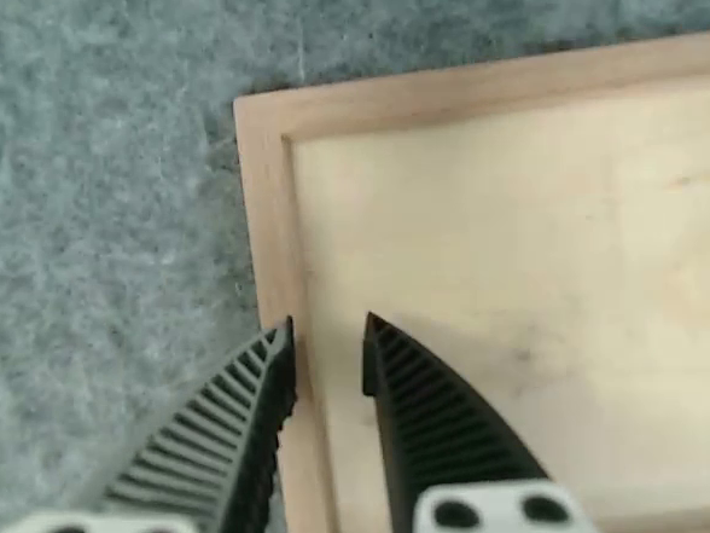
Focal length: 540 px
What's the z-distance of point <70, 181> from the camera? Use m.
0.129
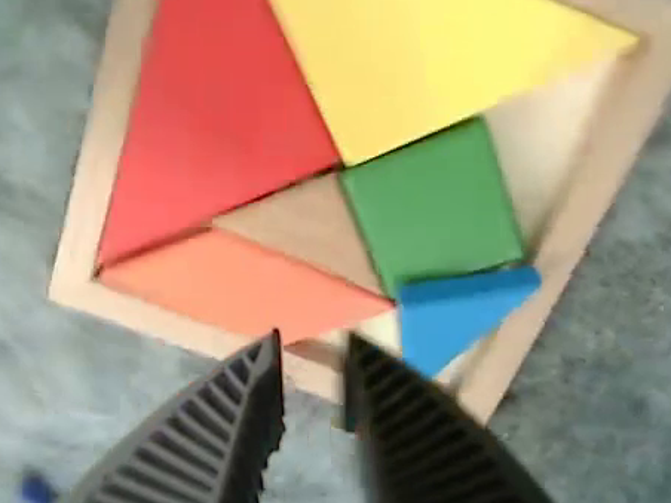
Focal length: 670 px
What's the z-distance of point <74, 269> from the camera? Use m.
0.174
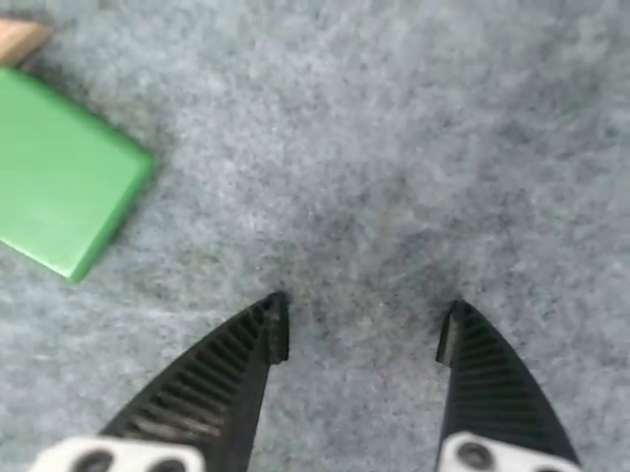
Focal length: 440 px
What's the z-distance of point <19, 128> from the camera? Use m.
0.094
